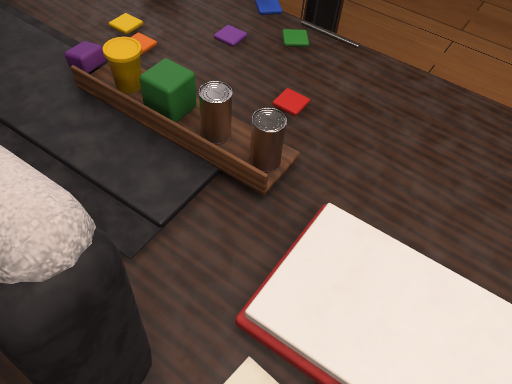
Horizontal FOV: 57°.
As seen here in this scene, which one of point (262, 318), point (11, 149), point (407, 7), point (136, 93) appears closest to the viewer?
point (262, 318)

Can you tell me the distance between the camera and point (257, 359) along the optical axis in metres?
0.655

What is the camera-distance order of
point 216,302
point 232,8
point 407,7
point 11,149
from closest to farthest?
point 216,302
point 11,149
point 232,8
point 407,7

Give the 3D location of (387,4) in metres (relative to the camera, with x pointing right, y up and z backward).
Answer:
(0.747, 1.065, -2.692)

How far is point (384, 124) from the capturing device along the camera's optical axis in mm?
969

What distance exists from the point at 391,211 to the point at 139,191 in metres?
0.437

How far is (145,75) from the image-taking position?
84.2 centimetres

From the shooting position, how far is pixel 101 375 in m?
0.506

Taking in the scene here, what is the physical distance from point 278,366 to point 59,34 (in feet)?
2.888

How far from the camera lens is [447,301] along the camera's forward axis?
67.9cm

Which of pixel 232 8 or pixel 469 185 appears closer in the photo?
pixel 469 185

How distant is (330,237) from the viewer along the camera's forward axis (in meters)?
0.735

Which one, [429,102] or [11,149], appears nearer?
[11,149]

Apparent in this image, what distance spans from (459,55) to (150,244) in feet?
7.211

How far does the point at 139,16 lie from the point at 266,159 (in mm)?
600

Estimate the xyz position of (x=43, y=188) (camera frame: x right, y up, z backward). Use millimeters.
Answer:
(-181, 3, -403)

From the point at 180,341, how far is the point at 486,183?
2.040 ft

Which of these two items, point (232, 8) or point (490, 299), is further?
point (232, 8)

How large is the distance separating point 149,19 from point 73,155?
477 mm

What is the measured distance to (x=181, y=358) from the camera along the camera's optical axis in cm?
65.0

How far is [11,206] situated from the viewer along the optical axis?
38.1cm

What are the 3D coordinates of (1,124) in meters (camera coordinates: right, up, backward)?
(-0.480, 0.127, -0.894)

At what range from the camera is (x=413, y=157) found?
915 mm
